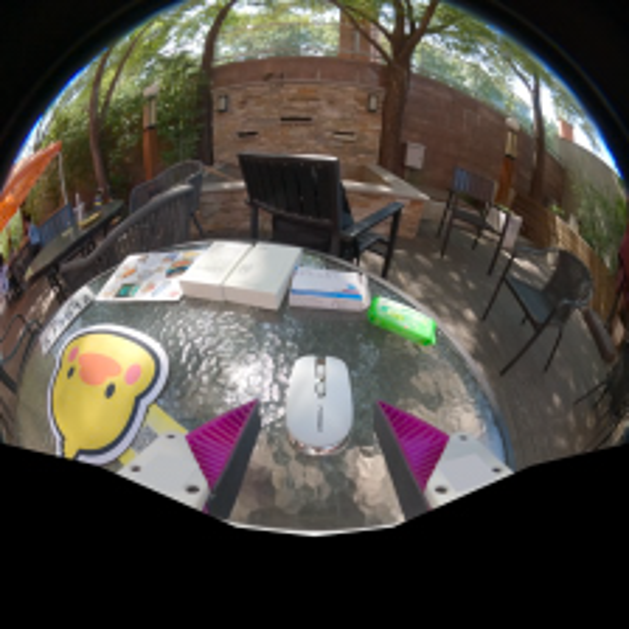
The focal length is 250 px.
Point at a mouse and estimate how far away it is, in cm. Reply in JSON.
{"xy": [318, 405], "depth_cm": 19.2}
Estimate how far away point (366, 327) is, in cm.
29.8
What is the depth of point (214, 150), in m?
3.002
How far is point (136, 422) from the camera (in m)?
0.179
